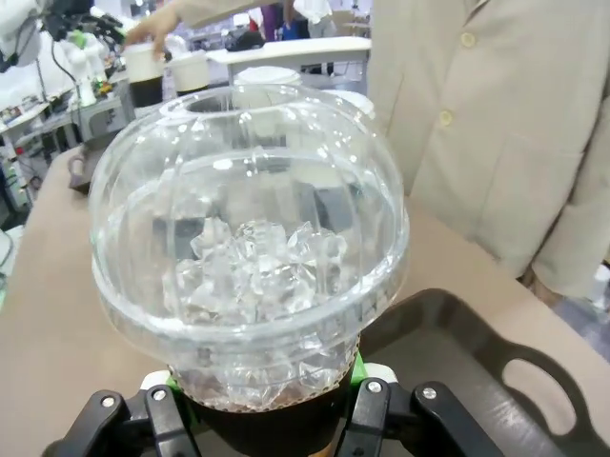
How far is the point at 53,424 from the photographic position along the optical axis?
0.218 metres

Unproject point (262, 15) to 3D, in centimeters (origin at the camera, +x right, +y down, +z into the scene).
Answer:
(-73.0, -374.5, 500.0)

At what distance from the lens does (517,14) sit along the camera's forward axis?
0.882 ft

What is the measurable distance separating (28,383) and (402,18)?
0.625 meters

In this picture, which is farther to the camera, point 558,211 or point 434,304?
point 558,211

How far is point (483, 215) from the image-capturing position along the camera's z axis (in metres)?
0.432

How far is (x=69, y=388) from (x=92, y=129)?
2355 mm

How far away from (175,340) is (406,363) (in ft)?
0.783

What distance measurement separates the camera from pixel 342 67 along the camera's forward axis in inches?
189.67

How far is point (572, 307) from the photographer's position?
1352 mm

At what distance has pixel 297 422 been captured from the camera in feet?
0.314

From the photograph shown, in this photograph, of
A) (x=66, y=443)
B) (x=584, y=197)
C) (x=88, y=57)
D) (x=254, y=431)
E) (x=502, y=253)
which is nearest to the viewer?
(x=66, y=443)

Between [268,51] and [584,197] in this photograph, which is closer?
[584,197]

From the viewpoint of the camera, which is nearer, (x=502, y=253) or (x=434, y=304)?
(x=434, y=304)

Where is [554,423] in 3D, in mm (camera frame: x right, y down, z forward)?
(200, 150, 195)

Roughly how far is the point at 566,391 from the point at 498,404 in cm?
5.9

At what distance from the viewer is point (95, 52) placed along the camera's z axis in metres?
2.149

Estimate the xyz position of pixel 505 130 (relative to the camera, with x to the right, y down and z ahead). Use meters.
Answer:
(0.244, -0.128, 0.358)

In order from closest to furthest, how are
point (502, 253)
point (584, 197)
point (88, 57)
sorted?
1. point (584, 197)
2. point (502, 253)
3. point (88, 57)

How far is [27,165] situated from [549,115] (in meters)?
3.069

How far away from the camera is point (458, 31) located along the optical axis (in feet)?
1.112

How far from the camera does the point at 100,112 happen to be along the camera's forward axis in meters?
2.114

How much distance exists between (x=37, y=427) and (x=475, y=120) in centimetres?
58.7
